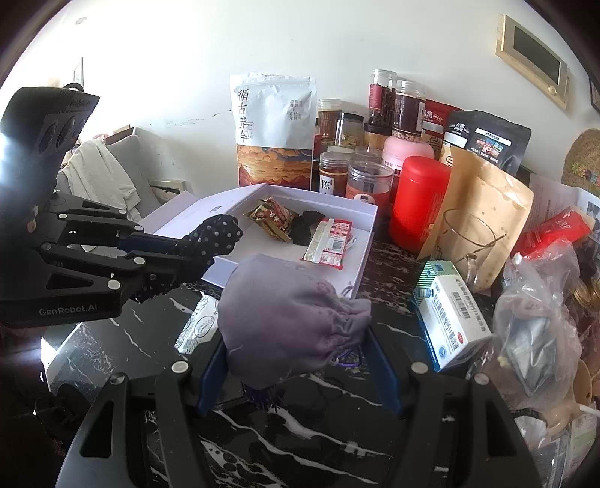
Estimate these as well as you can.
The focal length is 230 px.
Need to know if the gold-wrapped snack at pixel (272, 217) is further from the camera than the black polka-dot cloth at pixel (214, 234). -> yes
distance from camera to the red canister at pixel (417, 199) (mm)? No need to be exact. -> around 316 mm
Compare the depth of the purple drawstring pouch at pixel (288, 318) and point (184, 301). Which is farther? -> point (184, 301)
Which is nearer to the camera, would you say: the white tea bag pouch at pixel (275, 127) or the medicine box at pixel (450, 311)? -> the medicine box
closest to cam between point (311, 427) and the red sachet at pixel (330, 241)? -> point (311, 427)
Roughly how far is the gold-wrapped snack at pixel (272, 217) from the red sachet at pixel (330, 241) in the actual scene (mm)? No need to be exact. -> around 100 mm
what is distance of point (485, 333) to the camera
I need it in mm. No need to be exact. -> around 168 mm
